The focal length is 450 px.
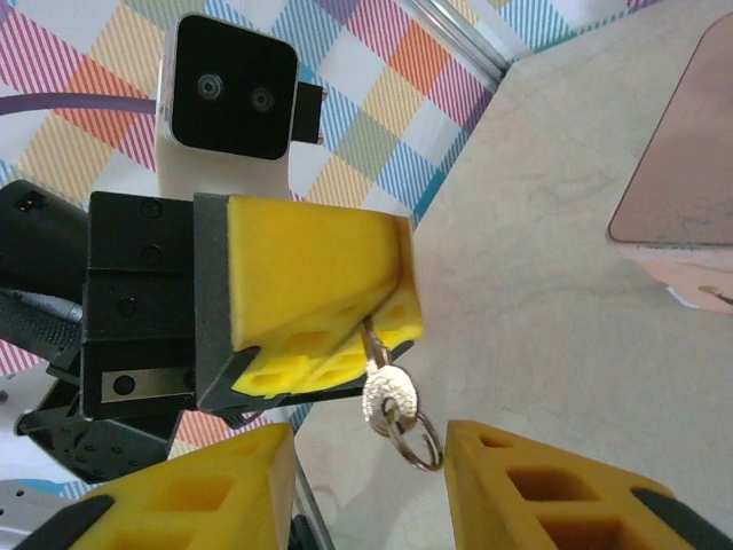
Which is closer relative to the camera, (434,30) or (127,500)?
(127,500)

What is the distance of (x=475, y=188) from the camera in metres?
0.627

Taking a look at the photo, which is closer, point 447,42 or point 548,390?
point 548,390

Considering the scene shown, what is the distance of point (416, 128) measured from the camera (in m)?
0.779

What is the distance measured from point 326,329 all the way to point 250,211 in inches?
1.14

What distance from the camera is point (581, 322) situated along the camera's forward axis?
37.1 centimetres

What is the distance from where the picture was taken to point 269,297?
0.088 metres

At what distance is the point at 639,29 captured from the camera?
50.3cm

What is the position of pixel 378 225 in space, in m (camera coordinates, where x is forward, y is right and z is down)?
(0.088, 0.003, -0.010)

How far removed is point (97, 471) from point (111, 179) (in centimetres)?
50.5

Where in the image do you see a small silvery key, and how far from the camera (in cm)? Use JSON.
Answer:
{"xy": [387, 399], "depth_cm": 8.9}

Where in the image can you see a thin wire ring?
[419, 442]

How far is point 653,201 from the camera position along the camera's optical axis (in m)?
0.268

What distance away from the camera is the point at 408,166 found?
2.575 ft

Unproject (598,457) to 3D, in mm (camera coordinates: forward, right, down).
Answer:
(305, 162, 124)

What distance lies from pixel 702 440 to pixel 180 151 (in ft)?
1.033

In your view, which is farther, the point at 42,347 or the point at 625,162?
the point at 625,162

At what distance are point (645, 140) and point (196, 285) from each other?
446 mm

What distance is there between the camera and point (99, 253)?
12.7 cm
